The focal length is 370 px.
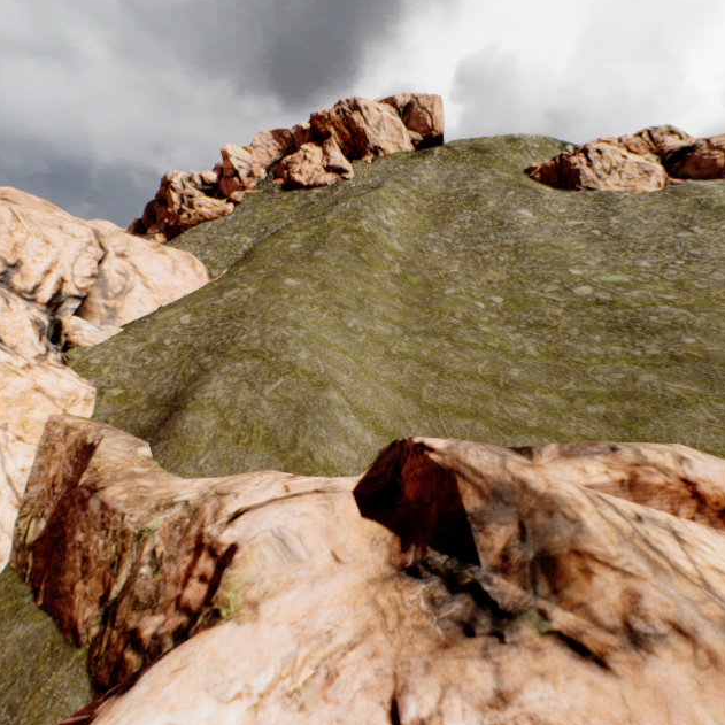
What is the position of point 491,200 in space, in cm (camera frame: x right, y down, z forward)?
(1547, -1948, 4412)

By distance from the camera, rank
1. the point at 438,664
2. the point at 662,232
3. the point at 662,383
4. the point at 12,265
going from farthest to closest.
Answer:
the point at 662,232
the point at 12,265
the point at 662,383
the point at 438,664

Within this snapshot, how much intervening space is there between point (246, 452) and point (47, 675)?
23.4 feet

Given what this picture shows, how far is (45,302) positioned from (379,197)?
3329 cm

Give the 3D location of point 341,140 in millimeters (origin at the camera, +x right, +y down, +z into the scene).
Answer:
(-3753, -40179, 66583)

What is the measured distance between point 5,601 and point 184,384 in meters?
8.90

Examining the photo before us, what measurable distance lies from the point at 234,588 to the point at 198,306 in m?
18.9

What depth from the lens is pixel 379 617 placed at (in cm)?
790

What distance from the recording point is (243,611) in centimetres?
786

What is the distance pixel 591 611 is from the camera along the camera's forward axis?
6890 millimetres

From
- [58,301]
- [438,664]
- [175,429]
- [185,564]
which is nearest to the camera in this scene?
[438,664]

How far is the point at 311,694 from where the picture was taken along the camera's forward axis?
21.2 feet

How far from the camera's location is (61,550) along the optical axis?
10.8 m

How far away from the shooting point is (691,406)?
48.5 ft

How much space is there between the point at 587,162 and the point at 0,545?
6265 cm

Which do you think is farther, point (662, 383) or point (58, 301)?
point (58, 301)

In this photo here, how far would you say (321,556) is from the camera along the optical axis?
9583 millimetres

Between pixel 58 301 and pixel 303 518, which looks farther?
pixel 58 301

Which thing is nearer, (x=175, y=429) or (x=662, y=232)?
(x=175, y=429)

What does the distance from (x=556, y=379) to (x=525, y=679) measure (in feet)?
47.4

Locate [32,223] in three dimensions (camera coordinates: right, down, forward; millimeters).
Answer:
(-18191, -7668, 20354)

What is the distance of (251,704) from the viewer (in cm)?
626

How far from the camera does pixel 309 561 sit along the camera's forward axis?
30.8 ft
